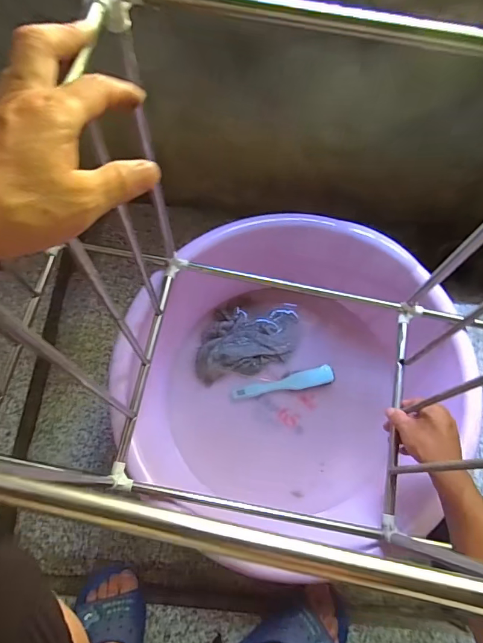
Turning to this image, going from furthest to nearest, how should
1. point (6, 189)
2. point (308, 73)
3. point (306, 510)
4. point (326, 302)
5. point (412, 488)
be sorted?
point (326, 302)
point (306, 510)
point (308, 73)
point (412, 488)
point (6, 189)

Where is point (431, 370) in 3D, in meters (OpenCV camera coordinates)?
(0.326, 0.087, 0.719)

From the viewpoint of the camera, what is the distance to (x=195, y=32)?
0.66m

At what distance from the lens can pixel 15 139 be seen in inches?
8.25

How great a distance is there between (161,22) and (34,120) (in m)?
0.54

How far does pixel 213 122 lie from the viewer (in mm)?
784

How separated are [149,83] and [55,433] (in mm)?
655

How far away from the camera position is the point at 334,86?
738 millimetres

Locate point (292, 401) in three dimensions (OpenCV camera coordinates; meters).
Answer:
(0.103, 0.165, 0.843)

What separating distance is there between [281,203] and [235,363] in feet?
1.18

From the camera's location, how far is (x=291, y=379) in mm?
840

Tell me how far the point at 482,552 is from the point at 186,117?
0.78m

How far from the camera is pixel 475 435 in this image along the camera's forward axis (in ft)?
2.07

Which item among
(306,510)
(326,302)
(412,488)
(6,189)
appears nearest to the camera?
(6,189)

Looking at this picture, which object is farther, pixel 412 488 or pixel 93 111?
pixel 412 488

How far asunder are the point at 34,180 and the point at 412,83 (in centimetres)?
71.5

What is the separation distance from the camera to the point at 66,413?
81.5 cm

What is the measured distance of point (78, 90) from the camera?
241mm

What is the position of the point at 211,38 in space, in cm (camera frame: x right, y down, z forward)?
(-4.7, -43.1, 66.8)

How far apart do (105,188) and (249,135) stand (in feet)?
2.06

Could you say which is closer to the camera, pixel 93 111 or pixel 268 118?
pixel 93 111

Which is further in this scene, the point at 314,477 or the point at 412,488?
the point at 314,477

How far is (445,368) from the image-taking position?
696mm
